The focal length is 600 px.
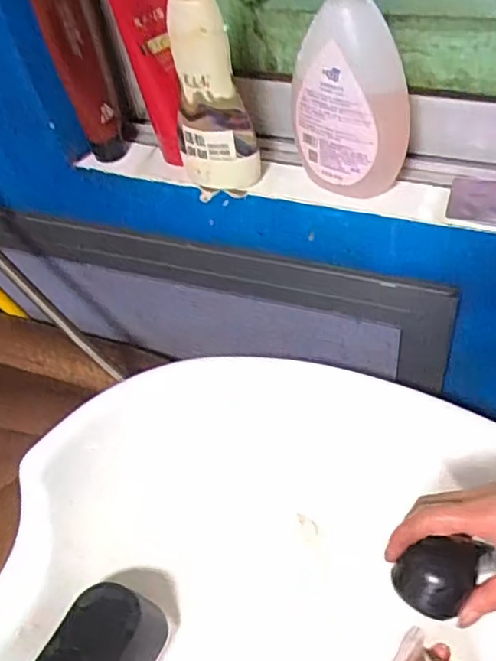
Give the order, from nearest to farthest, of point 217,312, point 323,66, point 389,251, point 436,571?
1. point 436,571
2. point 323,66
3. point 389,251
4. point 217,312

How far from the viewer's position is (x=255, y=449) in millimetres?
636

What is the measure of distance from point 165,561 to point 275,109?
483 millimetres

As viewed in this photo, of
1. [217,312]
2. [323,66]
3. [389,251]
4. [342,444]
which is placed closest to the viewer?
[323,66]

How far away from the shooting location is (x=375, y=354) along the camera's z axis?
2.089 feet

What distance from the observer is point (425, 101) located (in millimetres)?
543

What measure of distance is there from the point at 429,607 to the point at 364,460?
263 mm

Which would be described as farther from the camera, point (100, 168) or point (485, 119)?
point (100, 168)

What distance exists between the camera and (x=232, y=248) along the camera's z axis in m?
0.639

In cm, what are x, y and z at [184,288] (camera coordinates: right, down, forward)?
(-6.9, -4.6, 68.6)

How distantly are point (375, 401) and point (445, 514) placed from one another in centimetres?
24.2

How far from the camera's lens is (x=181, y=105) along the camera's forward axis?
0.560 metres

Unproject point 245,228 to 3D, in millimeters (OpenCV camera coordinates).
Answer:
(-2, -102, 626)

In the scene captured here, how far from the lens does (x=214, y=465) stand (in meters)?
0.639

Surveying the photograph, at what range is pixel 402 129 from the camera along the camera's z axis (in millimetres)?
517

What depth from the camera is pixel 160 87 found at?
23.02 inches

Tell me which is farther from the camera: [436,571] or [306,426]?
[306,426]

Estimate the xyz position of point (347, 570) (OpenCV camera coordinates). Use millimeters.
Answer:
(105, 254, 614)

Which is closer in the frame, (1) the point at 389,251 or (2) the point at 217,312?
(1) the point at 389,251

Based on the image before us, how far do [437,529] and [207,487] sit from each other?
33.6cm

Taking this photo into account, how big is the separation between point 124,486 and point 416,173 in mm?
416

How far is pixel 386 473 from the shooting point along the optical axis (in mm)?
598

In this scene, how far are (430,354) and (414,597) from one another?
30.0cm
